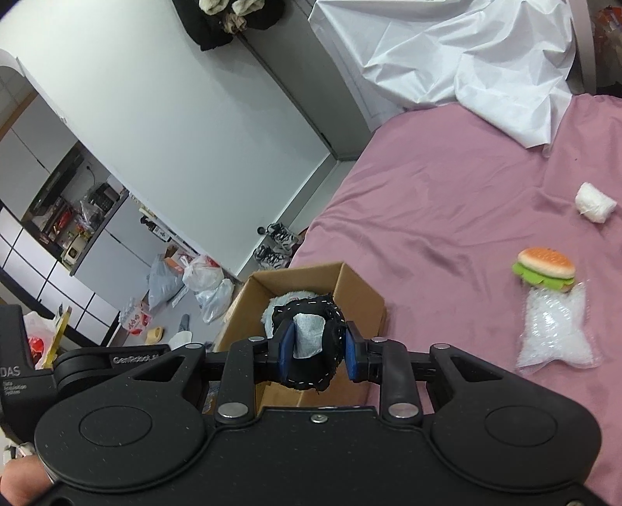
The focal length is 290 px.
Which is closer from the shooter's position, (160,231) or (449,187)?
(449,187)

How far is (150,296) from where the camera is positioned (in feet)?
6.166

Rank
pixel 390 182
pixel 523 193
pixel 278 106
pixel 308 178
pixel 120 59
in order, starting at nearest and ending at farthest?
1. pixel 523 193
2. pixel 390 182
3. pixel 120 59
4. pixel 278 106
5. pixel 308 178

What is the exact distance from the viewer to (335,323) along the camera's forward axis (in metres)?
0.131

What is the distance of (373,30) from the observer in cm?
54.8

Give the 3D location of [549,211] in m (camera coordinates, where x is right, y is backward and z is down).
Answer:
(0.258, -0.246, -0.051)

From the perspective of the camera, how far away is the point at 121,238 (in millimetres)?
1979

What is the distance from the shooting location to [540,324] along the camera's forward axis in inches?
7.00

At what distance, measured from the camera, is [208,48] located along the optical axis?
102.3cm

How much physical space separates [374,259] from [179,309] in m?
1.731

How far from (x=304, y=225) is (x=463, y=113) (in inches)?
43.36

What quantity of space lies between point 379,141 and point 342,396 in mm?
507

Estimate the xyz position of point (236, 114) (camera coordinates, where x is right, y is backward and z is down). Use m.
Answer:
(-0.412, -1.296, -0.714)

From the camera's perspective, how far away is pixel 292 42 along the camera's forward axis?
109.7cm

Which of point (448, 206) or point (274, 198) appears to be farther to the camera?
point (274, 198)

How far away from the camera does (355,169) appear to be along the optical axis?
0.559 meters

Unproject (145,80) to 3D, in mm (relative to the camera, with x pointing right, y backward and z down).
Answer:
(-800, -977, -808)

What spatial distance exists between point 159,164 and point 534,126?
134.6cm

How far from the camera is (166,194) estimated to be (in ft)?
3.860

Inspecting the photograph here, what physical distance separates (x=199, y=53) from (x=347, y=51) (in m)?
0.951

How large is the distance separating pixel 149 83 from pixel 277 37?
0.647 meters

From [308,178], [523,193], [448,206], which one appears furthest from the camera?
[308,178]
